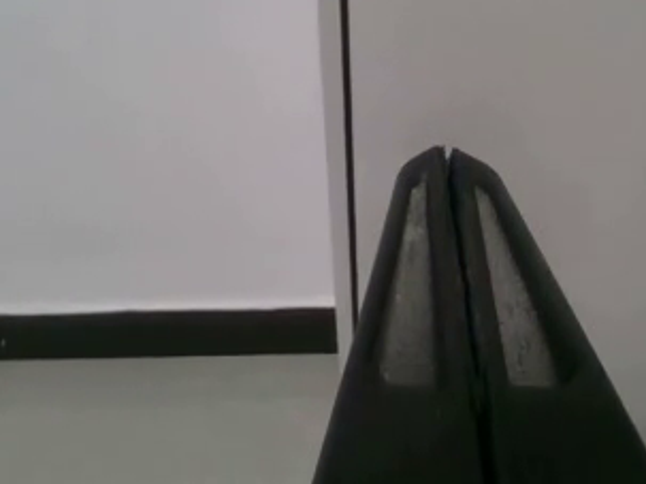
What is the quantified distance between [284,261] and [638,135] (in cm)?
43.5

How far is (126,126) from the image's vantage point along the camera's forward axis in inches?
23.21

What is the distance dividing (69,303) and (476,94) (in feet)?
1.841

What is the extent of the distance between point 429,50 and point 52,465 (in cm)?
59.4

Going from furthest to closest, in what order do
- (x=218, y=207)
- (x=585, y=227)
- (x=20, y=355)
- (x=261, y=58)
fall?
(x=20, y=355) > (x=218, y=207) > (x=261, y=58) > (x=585, y=227)

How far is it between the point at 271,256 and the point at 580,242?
39.2cm

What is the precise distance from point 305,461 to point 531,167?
454mm

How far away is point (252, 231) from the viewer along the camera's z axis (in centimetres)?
65.7

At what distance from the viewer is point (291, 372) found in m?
0.737

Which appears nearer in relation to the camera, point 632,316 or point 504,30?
point 504,30

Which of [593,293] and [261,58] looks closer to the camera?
[593,293]

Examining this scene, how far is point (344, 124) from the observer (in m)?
0.276

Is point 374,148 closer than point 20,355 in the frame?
Yes

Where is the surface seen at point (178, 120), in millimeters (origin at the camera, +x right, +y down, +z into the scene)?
(-116, -100, 582)

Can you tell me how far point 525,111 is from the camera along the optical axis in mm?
275

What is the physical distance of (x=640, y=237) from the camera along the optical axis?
1.056 ft

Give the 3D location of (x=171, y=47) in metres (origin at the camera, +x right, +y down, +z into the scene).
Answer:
(-0.114, -0.148, 0.541)

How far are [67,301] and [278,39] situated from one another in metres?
0.359

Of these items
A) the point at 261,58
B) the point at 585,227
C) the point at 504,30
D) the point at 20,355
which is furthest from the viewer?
the point at 20,355

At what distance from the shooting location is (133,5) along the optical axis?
1.705 feet

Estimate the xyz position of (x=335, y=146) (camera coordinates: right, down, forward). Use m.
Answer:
(0.006, -0.039, 0.282)

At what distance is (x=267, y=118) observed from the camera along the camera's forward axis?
576mm

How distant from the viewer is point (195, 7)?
517mm
